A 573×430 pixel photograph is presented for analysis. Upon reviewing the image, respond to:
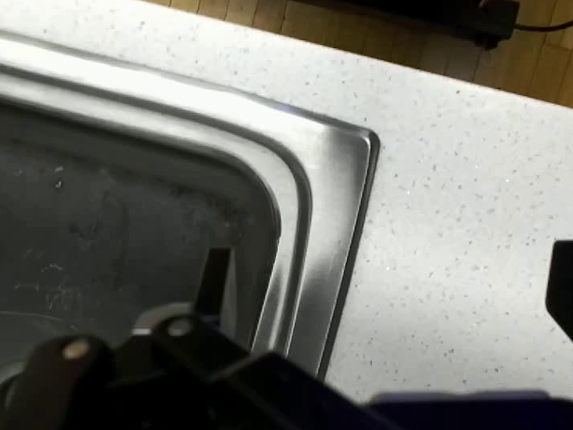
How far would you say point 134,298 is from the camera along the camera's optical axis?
511 millimetres

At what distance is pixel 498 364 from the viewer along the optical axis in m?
0.376

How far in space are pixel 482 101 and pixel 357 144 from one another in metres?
0.081

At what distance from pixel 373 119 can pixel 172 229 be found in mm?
218

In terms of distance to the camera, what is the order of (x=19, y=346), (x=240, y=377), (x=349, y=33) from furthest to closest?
(x=349, y=33) > (x=19, y=346) > (x=240, y=377)

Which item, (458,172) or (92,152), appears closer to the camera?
(458,172)

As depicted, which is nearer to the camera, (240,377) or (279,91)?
(240,377)

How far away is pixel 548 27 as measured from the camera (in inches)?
46.24

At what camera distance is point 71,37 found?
1.195 ft

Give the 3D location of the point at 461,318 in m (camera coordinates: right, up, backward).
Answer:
(0.111, -0.066, -0.373)

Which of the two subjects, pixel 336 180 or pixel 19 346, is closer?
pixel 336 180

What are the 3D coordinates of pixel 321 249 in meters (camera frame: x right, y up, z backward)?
(0.022, -0.022, -0.368)

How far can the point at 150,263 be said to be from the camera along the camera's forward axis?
50.7cm

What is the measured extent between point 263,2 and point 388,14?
0.874 feet

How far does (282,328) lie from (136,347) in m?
0.264

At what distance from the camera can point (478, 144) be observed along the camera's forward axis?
36.1 centimetres

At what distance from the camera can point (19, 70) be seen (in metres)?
0.366

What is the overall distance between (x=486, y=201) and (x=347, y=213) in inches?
3.42

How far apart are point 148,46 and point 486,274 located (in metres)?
0.256

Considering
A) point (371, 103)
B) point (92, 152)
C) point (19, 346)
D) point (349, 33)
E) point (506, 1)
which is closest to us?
point (371, 103)

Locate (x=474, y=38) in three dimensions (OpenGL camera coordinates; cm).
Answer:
(37.2, 34.8, -115.2)

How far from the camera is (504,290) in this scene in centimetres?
37.0

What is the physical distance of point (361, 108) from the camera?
361mm
